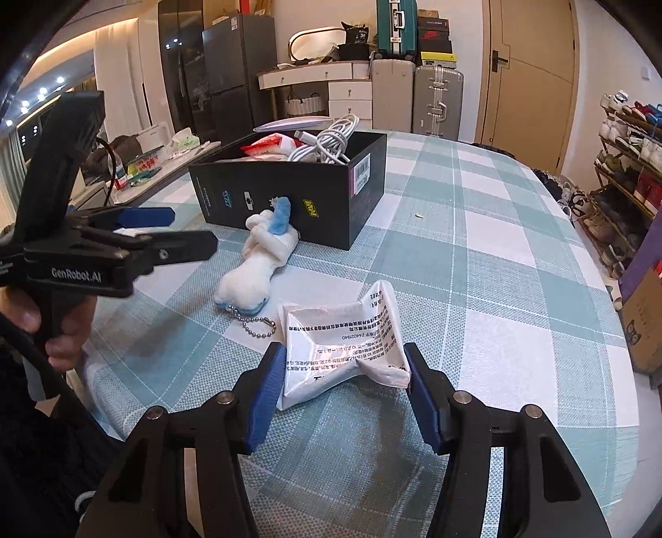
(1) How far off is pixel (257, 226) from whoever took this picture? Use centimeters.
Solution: about 18.1 centimeters
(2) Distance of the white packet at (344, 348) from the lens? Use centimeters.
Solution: about 12.5 centimeters
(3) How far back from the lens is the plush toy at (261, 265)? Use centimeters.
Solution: about 17.5 centimeters
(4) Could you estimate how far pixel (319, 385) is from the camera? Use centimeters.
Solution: about 11.3 centimeters
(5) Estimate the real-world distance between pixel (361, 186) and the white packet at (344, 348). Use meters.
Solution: about 0.134 meters
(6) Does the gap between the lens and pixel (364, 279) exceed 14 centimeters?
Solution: yep
